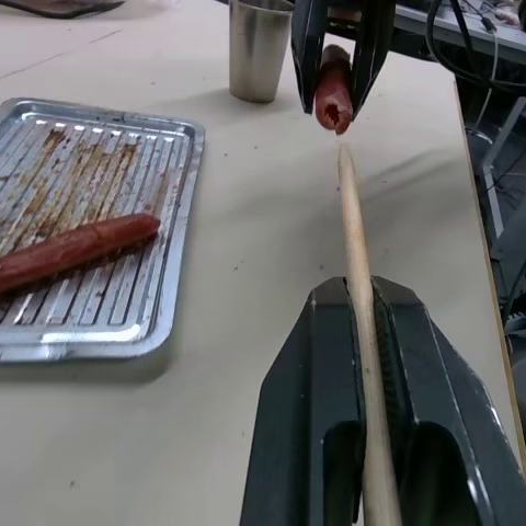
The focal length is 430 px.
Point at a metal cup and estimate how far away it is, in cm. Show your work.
Position in the image: (260, 49)
Endpoints: (229, 52), (285, 52)
Span in pixels = 285 - 229 = 56 px
Real span: about 5.1 cm
Distance from the camera = focal length * real span / span in pixels = 430 * 5.1 / 56 = 39.2 cm
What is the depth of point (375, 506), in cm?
6.2
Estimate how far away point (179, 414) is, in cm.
16.8
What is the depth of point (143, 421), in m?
0.163
